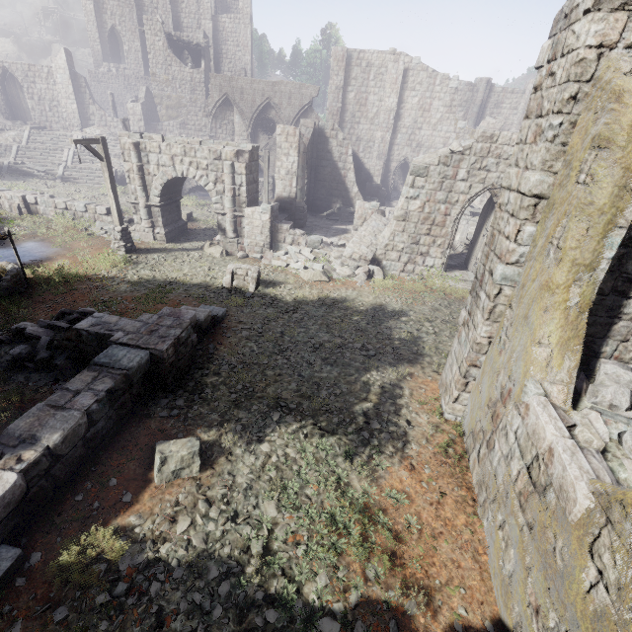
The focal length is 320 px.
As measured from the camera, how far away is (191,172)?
1491cm

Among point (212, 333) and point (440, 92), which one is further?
point (440, 92)

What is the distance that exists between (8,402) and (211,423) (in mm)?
4114

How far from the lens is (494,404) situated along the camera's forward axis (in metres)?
5.50

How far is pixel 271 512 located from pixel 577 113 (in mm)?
7262

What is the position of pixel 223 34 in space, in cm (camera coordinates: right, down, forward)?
(-1249, -3814, 4275)

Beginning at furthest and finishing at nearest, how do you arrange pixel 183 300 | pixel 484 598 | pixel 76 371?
pixel 183 300 → pixel 76 371 → pixel 484 598

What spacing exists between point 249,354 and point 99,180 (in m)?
25.4

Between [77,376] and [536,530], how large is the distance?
7375 mm

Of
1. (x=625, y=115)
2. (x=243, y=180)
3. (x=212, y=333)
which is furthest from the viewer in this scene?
(x=243, y=180)

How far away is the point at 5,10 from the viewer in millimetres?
71062

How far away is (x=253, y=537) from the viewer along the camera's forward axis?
459cm

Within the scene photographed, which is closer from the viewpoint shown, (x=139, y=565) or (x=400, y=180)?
(x=139, y=565)

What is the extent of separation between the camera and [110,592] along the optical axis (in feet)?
13.0

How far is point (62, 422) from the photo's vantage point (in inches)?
192

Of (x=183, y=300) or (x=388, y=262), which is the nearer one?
(x=183, y=300)

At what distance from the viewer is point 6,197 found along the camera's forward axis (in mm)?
16969

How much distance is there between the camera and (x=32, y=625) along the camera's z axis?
11.9 ft

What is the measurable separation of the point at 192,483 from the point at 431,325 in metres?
8.75

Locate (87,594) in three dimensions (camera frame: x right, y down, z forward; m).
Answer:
(-2.82, 3.44, 3.89)

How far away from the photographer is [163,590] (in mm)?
4020

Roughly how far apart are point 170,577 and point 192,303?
27.6 ft

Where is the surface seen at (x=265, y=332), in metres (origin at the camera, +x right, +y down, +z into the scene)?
(-1.57, 0.50, 9.76)
